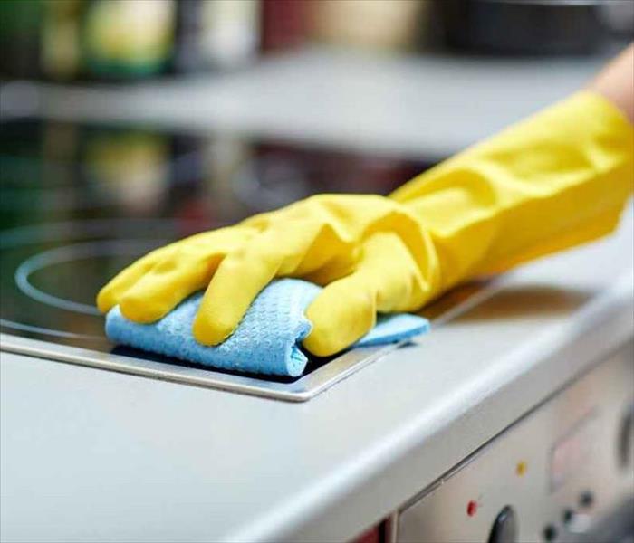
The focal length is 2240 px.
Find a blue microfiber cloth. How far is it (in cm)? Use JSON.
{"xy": [253, 333], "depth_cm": 103.2}
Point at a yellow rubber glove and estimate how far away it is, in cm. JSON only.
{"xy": [402, 230], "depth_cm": 114.6}
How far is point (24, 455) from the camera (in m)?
0.94
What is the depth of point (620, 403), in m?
1.26
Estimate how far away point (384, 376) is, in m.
1.04
